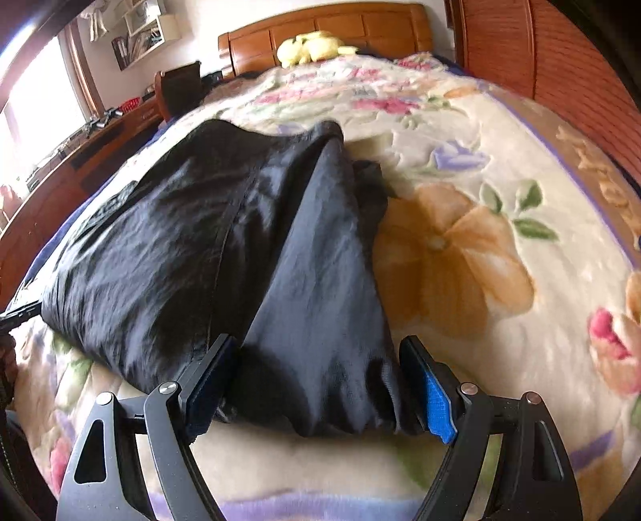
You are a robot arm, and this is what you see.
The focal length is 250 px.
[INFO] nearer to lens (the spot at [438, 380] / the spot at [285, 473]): the spot at [438, 380]
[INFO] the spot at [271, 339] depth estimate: 11.3cm
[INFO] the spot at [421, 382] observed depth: 8.4cm
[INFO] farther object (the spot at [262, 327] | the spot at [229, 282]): the spot at [229, 282]
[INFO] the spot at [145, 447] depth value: 10.3cm
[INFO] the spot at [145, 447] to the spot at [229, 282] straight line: 12.7cm
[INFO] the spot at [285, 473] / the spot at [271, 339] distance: 7.2cm
